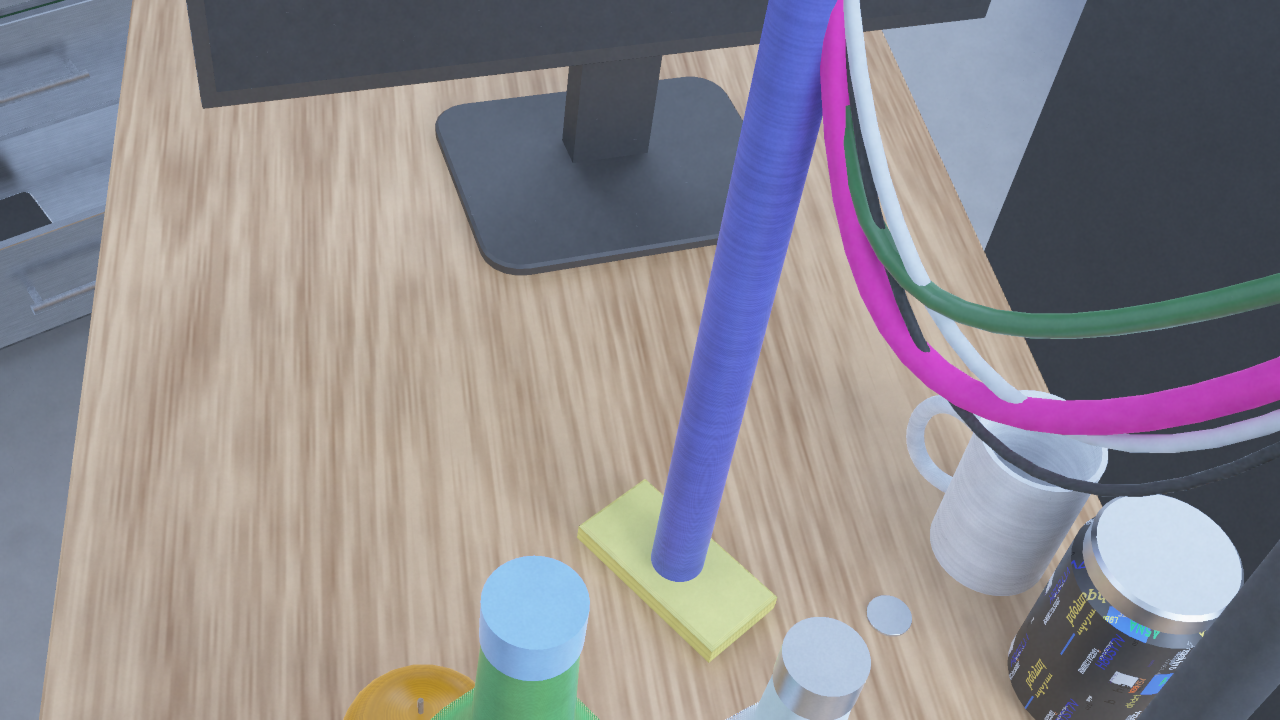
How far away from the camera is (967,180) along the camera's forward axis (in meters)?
2.120

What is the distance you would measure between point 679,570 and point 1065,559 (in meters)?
0.193

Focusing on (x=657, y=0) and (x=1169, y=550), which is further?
(x=657, y=0)

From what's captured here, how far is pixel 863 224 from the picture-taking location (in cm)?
51.2

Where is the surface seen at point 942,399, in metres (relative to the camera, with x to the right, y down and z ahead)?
(0.163, 0.021, 0.750)

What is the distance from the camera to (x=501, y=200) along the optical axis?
92.2 centimetres

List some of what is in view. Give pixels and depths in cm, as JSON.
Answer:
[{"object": "jar", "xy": [1123, 610], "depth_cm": 63.2}, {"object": "mug", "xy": [999, 507], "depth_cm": 71.7}]

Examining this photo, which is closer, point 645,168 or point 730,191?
point 730,191

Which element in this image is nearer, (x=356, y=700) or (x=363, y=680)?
(x=356, y=700)

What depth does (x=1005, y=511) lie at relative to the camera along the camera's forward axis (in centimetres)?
71.6

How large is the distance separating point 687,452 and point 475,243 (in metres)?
0.306

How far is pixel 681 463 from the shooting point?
66.4 cm

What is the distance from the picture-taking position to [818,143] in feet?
3.336

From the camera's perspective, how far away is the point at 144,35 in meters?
1.011

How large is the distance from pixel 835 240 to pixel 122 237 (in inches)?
18.29

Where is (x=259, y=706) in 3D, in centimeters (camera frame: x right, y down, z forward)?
(-18.5, 16.8, 67.4)

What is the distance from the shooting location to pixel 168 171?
0.918 metres

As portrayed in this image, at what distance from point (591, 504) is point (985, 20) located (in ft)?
6.185
